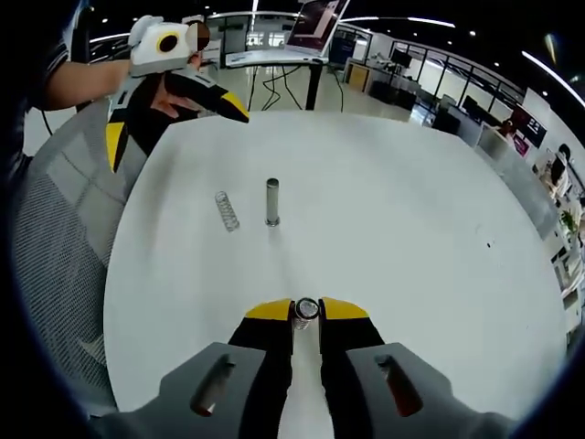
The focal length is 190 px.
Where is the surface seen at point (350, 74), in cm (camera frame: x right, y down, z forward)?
(125.3, -349.4, 373.0)

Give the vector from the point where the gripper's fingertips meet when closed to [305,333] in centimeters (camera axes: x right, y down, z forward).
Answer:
(0.1, 3.6, 1.5)

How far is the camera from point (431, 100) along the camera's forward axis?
11.362 ft

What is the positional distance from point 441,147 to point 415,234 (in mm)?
486

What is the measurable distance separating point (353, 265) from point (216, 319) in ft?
0.465

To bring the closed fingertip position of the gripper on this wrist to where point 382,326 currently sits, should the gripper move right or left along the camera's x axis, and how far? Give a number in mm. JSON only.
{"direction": "right", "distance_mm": 73}

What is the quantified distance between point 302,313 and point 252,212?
0.139 m

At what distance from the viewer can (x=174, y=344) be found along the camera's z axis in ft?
0.372

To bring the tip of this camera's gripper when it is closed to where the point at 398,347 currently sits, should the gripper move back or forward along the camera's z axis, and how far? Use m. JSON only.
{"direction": "back", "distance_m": 0.074}

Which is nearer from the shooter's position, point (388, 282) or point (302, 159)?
point (388, 282)

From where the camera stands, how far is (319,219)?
0.225 meters

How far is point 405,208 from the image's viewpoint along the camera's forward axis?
0.841ft

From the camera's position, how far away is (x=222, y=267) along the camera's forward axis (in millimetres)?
172

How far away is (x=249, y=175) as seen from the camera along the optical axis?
0.871 feet

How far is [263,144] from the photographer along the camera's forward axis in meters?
0.325

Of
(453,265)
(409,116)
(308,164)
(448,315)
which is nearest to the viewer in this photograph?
(448,315)

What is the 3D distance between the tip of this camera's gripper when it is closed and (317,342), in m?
0.046

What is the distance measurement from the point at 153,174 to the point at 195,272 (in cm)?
21.0

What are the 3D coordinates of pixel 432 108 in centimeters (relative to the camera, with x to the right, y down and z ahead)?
(341.8, -276.4, 351.9)

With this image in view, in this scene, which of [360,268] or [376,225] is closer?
[360,268]

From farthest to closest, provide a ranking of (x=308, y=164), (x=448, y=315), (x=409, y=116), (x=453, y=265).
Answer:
(x=409, y=116) > (x=308, y=164) > (x=453, y=265) > (x=448, y=315)

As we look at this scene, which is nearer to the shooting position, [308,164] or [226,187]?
[226,187]

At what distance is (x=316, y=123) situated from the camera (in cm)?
41.8

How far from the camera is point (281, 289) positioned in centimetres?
16.5

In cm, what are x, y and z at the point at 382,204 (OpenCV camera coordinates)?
(11.7, -1.6, 25.5)

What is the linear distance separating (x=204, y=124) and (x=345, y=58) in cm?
543.4

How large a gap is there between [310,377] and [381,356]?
10.6cm
